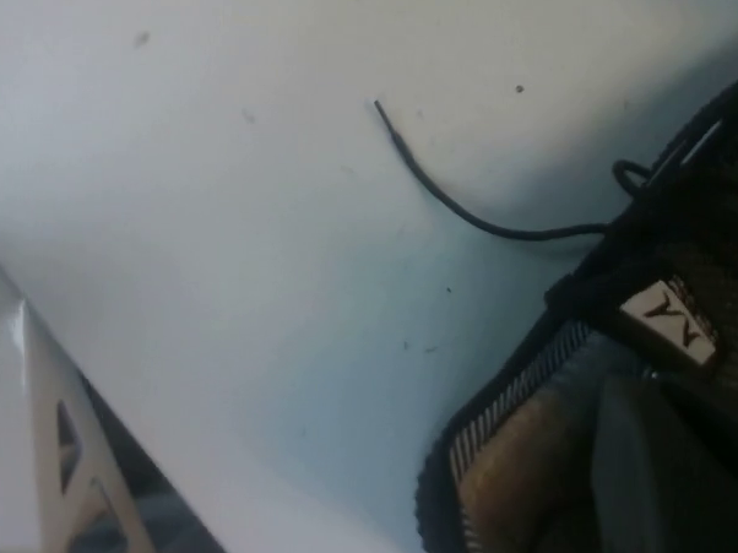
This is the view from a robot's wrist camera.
(1) Find the distance between the point at (380, 183) and the camera. Roughly is fine.
Solution: Approximately 349 millimetres
(2) Tell me the distance from the viewpoint to the point at (326, 303). Roughly is fine.
Solution: Approximately 344 millimetres
(3) What is the direct line distance between the point at (380, 183) and the point at (96, 377)? Roughly is fine.
Solution: Approximately 167 millimetres
